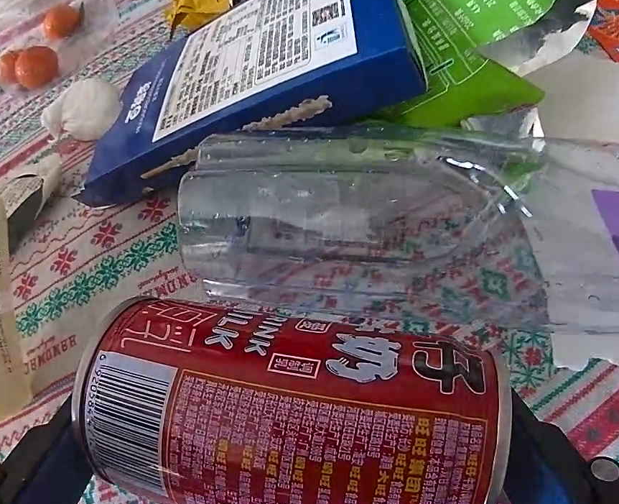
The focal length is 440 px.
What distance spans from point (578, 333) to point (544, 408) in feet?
0.101

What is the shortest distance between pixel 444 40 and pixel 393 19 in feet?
0.096

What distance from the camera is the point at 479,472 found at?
69 mm

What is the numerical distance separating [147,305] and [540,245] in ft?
0.318

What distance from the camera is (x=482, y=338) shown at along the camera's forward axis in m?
0.146

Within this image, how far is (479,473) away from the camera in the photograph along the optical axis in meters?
0.069

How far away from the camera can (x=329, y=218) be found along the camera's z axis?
0.118 metres

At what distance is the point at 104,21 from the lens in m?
0.361

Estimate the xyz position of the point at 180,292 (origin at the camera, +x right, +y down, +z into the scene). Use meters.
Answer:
(-0.055, 0.017, 0.181)

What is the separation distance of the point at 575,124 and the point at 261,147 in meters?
0.158

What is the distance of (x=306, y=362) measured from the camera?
8.2 centimetres

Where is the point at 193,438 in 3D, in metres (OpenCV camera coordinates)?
(-0.022, 0.035, 0.076)

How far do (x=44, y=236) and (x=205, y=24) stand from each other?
14.7cm

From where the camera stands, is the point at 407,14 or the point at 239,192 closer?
the point at 239,192

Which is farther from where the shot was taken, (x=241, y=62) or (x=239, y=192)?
(x=241, y=62)

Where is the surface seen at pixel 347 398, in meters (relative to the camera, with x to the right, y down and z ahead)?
(0.007, 0.026, 0.077)

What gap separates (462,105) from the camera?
14.7 cm

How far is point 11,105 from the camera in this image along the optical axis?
31.6 centimetres

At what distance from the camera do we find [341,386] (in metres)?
0.078

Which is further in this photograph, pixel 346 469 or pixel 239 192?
pixel 239 192

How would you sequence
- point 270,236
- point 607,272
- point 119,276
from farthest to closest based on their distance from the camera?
point 119,276, point 270,236, point 607,272

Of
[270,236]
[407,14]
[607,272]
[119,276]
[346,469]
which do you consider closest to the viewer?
[346,469]
